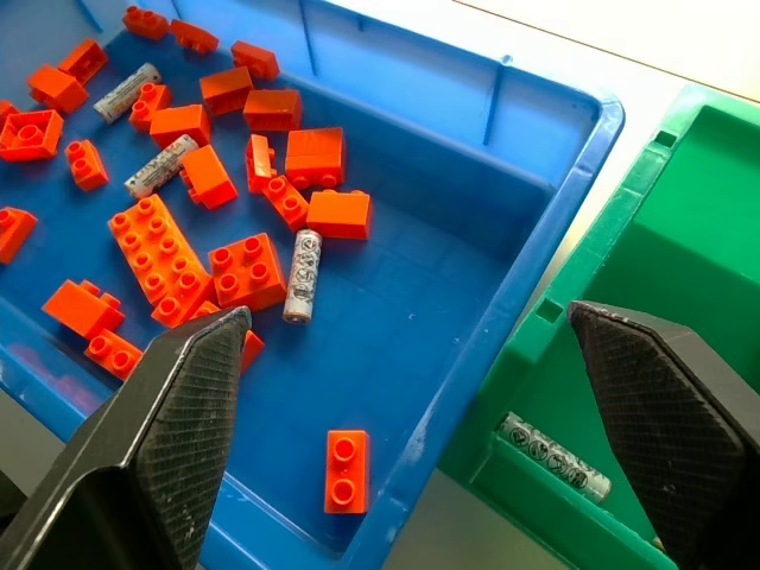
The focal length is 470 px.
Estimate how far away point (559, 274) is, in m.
0.150
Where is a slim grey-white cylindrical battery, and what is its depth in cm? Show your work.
Position in the image: (304, 270)
Opposite edges: (296, 322), (310, 230)
Apparent span = sqrt((310 - 296)**2 + (322 - 230)**2) = 93 px
Real span ~ 4.6 cm
Depth = focal length * real span / apparent span = 470 * 4.6 / 93 = 23.2 cm
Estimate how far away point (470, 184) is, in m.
0.242
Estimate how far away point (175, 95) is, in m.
0.297
